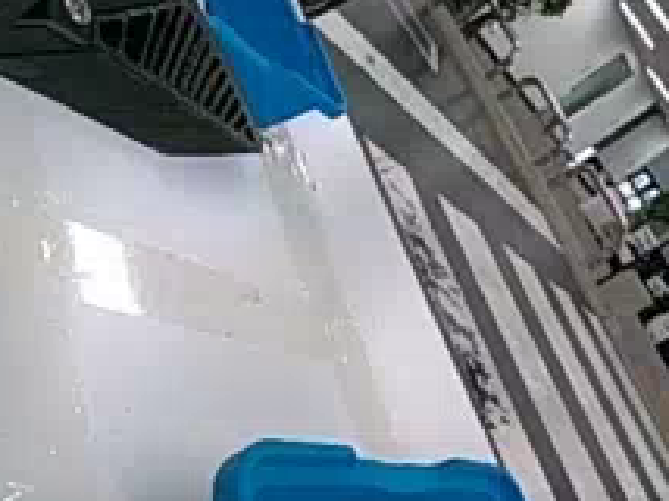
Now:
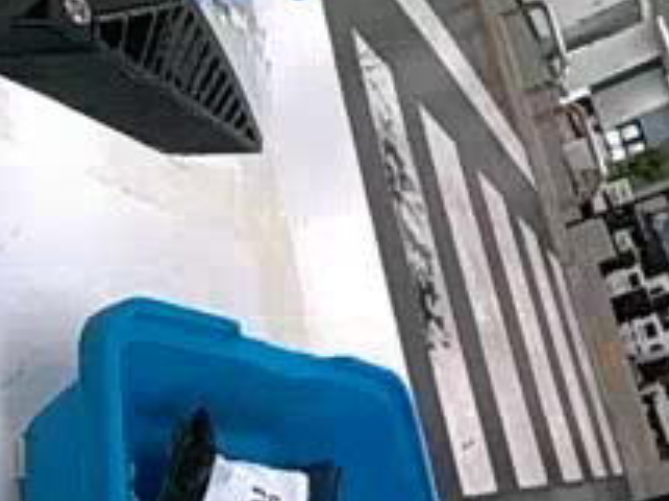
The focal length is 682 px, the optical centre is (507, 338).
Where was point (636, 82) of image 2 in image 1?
[638, 133]
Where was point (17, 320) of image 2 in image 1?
[135, 484]
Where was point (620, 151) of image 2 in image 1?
[636, 201]
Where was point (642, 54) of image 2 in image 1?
[638, 105]
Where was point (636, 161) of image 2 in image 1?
[653, 207]
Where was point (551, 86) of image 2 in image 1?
[557, 153]
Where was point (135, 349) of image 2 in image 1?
[267, 494]
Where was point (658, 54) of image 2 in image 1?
[654, 102]
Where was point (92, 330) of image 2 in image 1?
[224, 482]
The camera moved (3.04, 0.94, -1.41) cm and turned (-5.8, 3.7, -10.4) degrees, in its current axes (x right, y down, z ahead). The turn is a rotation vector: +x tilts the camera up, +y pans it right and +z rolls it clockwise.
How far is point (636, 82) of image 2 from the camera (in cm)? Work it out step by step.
Match in image 1: (638, 133)
Lens distortion: small
Corrected for the turn = (638, 133) rotated by (5.8, -3.7, 10.4) degrees = (639, 83)
Shift in x = 639 − 636 = 3 px, too small to triangulate
Depth ≈ 752.5 cm
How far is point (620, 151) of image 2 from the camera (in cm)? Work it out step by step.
Match in image 1: (636, 201)
Lens distortion: small
Corrected for the turn = (636, 201) rotated by (5.8, -3.7, 10.4) degrees = (623, 152)
Shift in x = 623 − 620 = 3 px, too small to triangulate
Depth ≈ 762.9 cm
